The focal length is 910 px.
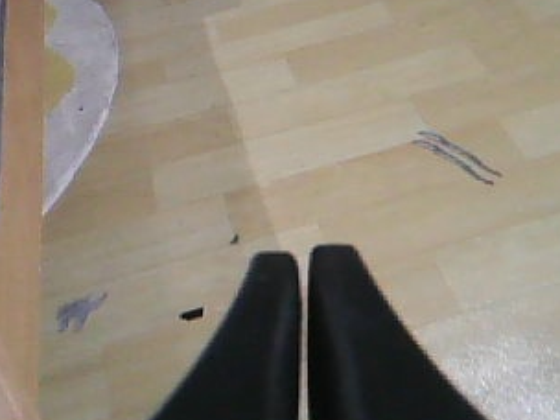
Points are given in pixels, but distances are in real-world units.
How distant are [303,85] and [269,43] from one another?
0.611ft

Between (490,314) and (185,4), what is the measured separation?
3.695 feet

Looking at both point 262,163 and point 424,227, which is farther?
point 262,163

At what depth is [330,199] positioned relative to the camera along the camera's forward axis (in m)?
1.53

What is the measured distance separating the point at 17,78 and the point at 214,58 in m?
0.69

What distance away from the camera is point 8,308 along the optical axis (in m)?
0.94

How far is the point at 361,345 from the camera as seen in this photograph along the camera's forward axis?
9.4 cm

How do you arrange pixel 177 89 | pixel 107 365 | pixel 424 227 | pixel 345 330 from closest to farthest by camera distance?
1. pixel 345 330
2. pixel 107 365
3. pixel 424 227
4. pixel 177 89

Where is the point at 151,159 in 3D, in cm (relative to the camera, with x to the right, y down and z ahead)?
(-23.4, -9.2, 167.6)

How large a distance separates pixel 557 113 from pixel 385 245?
43.3 cm

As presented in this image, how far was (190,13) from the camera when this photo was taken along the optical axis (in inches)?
80.80

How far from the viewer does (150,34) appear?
2.01 m

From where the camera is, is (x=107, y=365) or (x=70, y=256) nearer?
(x=107, y=365)

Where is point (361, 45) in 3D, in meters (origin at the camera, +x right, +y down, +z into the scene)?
(0.169, -0.337, 1.855)

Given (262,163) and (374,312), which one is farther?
(262,163)

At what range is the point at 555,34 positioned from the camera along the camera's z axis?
1.78 m

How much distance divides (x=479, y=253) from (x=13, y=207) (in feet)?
2.27

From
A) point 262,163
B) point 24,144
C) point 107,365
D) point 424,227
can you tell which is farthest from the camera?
point 262,163

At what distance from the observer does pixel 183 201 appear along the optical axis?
1579 mm

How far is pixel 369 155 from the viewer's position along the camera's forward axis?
5.234 feet

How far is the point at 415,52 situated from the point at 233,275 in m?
0.65

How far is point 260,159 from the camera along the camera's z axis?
1.63 meters

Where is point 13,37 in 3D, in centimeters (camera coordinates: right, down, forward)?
(-39.0, -25.1, 132.8)
